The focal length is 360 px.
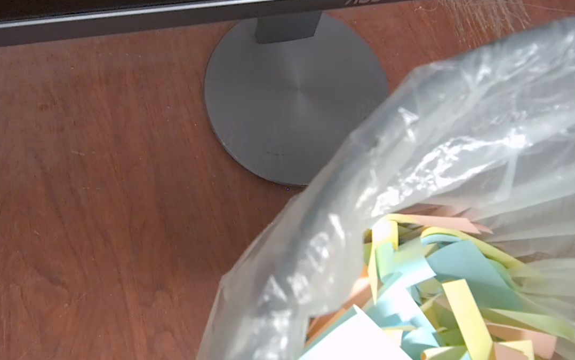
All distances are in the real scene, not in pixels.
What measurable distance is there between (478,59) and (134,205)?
29.8cm

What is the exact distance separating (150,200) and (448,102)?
286 millimetres

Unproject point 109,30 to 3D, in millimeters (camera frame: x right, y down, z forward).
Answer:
(-93, -72, 178)

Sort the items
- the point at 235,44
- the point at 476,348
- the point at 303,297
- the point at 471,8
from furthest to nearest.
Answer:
the point at 471,8 > the point at 235,44 > the point at 476,348 > the point at 303,297

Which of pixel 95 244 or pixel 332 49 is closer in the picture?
pixel 95 244

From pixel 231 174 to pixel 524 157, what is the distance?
254 mm

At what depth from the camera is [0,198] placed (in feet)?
1.000

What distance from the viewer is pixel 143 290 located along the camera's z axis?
1.002 feet

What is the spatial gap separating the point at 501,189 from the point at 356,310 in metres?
0.076

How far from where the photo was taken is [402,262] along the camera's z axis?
0.188 meters

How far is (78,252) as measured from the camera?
11.98 inches

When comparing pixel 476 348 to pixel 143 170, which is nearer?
pixel 476 348

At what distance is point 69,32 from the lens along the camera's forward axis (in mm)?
173

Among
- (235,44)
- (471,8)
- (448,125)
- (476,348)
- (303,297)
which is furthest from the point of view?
(471,8)

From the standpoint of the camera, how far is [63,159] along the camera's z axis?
1.058 ft

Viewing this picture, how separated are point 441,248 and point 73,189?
30.4 cm

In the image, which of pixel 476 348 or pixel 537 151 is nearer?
pixel 537 151

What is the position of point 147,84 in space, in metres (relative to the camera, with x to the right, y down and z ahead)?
(-0.144, -0.091, 0.355)

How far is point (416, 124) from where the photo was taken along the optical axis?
0.098 m

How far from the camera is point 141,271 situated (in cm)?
30.9

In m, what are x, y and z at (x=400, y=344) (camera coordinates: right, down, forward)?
(0.054, 0.075, 0.181)

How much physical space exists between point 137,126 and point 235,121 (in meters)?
0.097

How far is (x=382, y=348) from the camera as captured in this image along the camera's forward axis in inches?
6.76
